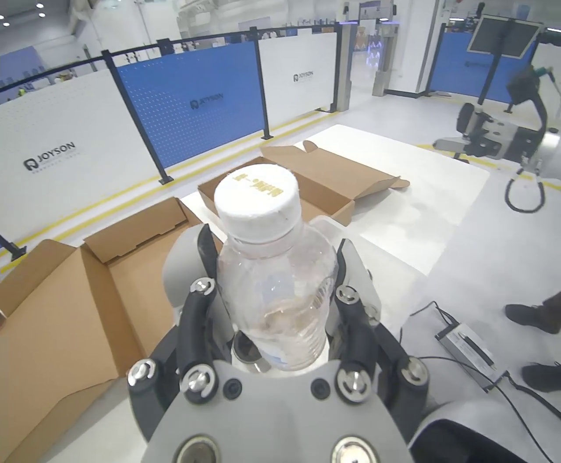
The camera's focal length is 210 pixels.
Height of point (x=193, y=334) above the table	27.4 centimetres
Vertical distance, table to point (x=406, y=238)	0.0 centimetres
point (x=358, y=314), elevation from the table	26.7 centimetres
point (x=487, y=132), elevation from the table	21.2 centimetres
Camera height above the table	35.0 centimetres
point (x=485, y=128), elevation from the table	21.7 centimetres
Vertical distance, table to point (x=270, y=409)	28.0 centimetres
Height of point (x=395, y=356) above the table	26.4 centimetres
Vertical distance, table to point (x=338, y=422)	28.0 centimetres
